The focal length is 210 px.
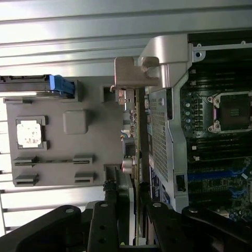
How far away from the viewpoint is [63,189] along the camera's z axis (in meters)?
0.407

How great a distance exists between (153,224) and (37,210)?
39.1 centimetres

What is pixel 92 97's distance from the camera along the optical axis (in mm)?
387

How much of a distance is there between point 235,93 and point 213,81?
0.161ft

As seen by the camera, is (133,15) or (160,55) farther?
(133,15)

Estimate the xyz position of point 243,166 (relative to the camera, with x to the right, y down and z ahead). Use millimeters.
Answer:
(227, 79, 408)

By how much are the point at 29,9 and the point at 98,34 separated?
0.437ft

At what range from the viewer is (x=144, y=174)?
398 mm

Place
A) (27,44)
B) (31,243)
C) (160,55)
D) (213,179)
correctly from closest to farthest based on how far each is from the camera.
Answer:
(31,243)
(160,55)
(27,44)
(213,179)

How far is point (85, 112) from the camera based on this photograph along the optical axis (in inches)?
9.95

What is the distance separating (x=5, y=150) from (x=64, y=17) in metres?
0.276

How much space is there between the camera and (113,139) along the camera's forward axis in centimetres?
39.8

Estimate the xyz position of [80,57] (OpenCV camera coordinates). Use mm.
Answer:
(-85, -130, 385)

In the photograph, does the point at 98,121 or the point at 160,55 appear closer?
the point at 160,55

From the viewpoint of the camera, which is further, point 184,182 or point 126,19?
point 126,19

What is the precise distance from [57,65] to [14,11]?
12.3 cm

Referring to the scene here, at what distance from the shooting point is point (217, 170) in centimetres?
40.3

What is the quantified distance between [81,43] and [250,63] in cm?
31.2

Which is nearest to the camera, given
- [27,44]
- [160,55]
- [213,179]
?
[160,55]

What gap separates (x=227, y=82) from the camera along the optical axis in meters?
0.387

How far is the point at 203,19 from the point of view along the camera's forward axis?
39.3cm

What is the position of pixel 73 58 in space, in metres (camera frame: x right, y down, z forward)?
(-0.098, -0.128, 0.384)

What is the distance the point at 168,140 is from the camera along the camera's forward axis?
254mm
